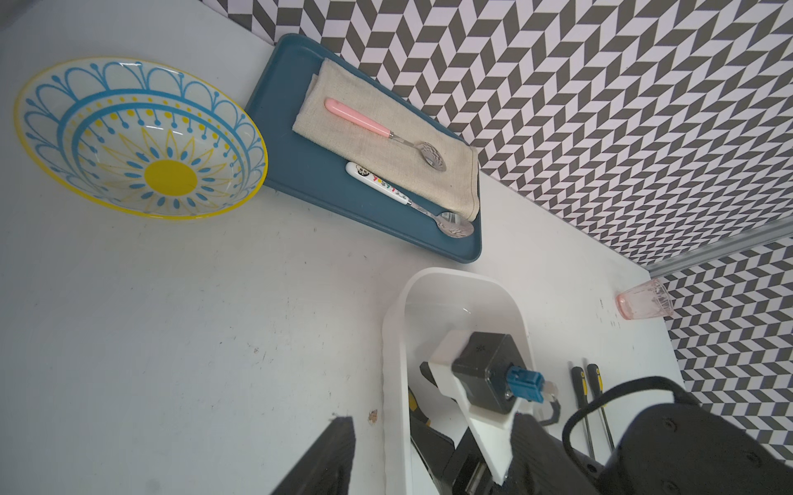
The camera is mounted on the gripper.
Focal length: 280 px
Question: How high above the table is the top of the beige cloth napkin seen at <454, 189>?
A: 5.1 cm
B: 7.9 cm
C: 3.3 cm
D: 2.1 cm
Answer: C

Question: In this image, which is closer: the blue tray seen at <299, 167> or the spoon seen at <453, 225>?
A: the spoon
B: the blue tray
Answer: B

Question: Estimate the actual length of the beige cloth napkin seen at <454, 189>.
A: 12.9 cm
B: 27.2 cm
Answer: B

